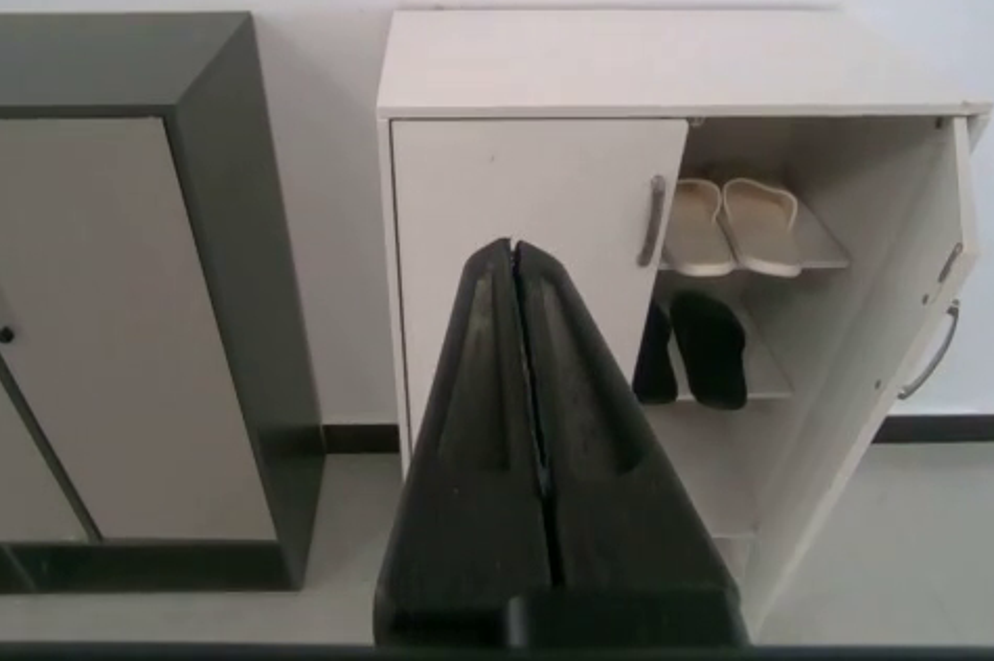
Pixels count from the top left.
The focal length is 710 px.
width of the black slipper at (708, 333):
3.4in
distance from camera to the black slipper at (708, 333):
36.9in
